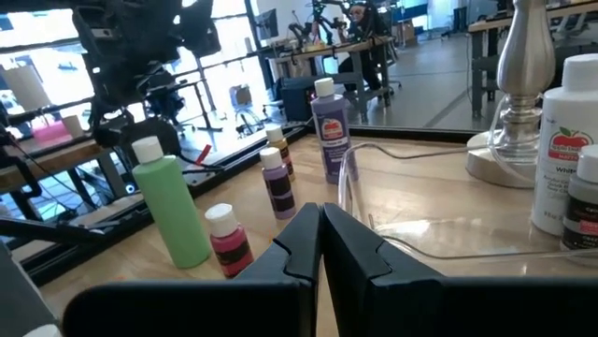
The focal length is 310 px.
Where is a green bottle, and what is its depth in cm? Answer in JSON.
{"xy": [156, 172], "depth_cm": 32.9}
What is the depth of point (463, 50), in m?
4.34
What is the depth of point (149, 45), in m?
0.37
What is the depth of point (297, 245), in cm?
7.2
